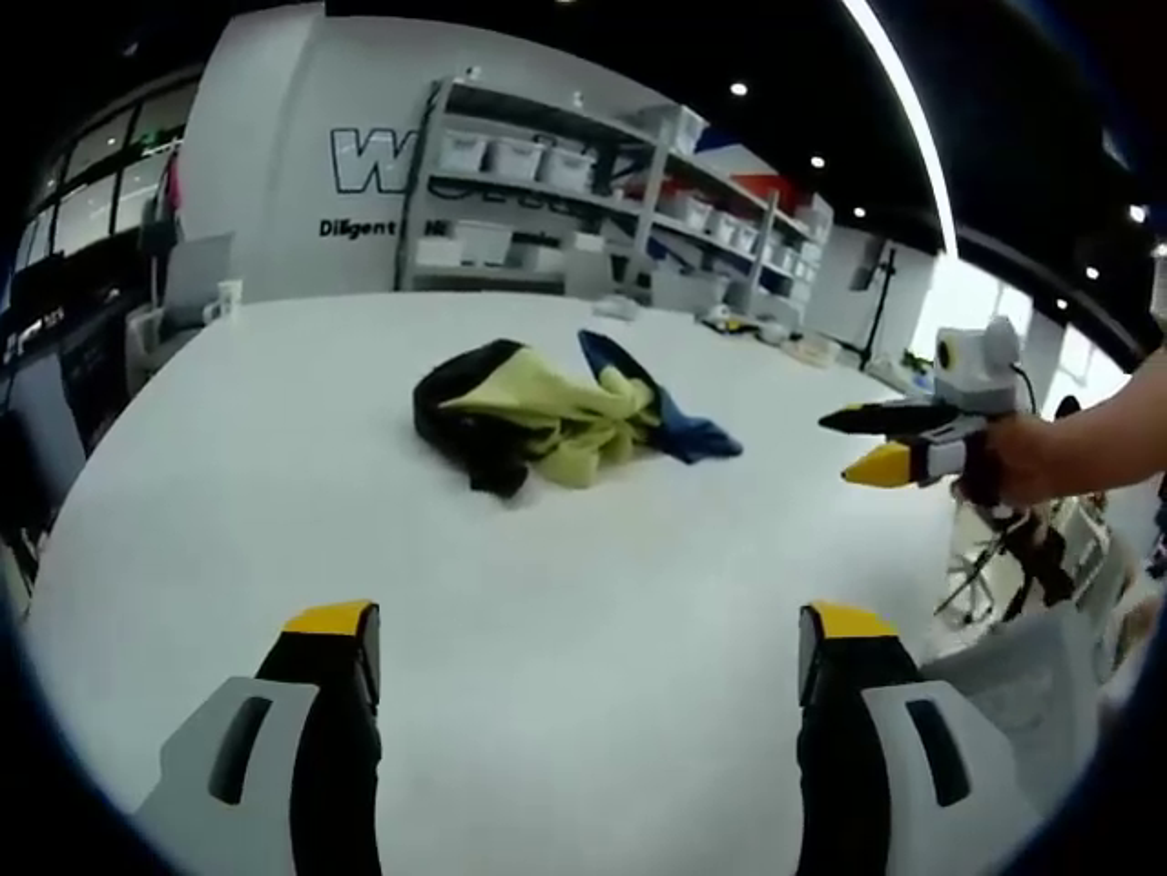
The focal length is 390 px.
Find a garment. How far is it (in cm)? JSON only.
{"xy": [496, 409], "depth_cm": 31.3}
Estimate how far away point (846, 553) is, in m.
0.298
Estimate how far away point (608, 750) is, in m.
0.136
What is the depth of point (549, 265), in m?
2.274
